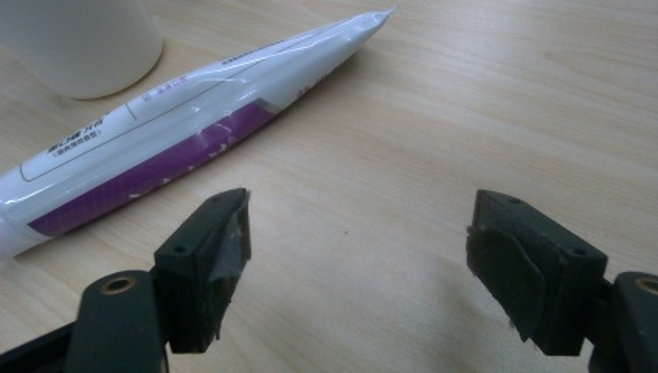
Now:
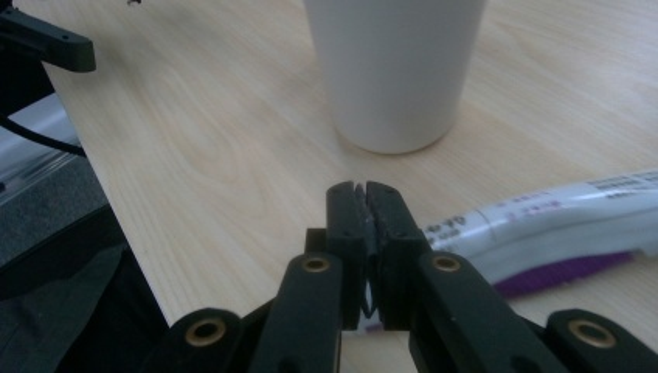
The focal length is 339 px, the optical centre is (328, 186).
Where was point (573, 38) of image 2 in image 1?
out of view
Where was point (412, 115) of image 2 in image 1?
[85, 48]
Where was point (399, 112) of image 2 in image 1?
[68, 46]
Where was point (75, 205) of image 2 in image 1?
out of view
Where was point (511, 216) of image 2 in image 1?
[146, 96]
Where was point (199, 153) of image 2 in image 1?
out of view
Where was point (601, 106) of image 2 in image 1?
[281, 20]
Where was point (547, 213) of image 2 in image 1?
[177, 87]
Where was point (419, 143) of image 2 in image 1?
[123, 79]
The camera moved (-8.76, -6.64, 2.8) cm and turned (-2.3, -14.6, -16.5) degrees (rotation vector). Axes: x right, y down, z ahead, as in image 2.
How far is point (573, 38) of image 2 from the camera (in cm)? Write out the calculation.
Same point in image 1: out of view, so can't triangulate
Depth by eye ≈ 20.5 cm
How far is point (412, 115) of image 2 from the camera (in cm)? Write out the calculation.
Same point in image 1: (85, 48)
Lens distortion: small
Without the rotation = (85, 48) rotated by (2.3, 14.6, 16.5) degrees = (237, 3)
Parallax in x = 237 - 412 = -175 px
Pixels from centre = 237 - 328 = -91 px
Depth = (focal length × move right - pixels from centre × move ahead) / parallax = (339 × (-8.76) - (-91) × 2.8) / (-175) = (-2969.64 - (-254.8)) / (-175) = -2714.84 / (-175) = 15.5 cm
